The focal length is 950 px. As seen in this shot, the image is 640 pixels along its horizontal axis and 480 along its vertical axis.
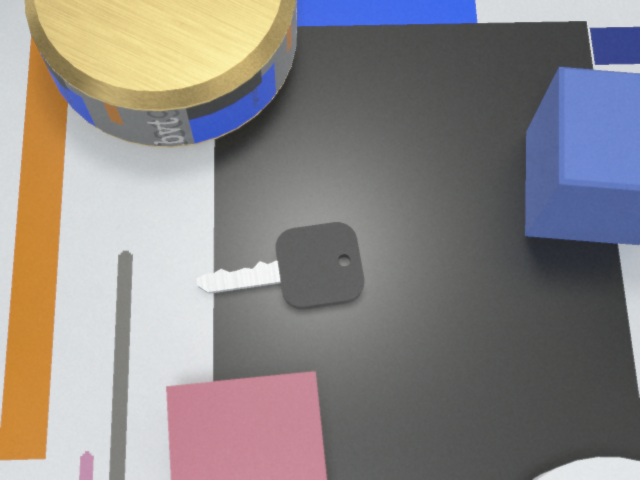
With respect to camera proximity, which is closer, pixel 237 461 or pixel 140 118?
pixel 237 461

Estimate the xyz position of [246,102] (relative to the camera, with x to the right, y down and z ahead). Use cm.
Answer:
(-2.3, -4.3, 30.2)

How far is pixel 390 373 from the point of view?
0.957 ft

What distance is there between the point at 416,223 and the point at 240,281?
0.06 meters

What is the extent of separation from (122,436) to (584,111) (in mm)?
165

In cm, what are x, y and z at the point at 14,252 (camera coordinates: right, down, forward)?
(-9.7, 0.4, 30.3)

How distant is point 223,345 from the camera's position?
0.964ft

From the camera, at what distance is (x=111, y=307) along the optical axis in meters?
0.30

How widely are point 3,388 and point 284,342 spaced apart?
86mm

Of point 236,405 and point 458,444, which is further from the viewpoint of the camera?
point 458,444

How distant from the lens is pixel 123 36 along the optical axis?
0.948 ft

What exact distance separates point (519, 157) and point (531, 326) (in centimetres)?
5.7

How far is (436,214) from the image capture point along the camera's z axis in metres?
0.31

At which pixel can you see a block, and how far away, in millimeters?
[585, 158], 266 millimeters

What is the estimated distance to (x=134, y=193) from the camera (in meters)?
0.31

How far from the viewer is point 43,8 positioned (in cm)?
29.2

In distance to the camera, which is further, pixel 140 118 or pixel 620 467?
pixel 140 118

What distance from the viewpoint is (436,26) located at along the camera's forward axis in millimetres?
332
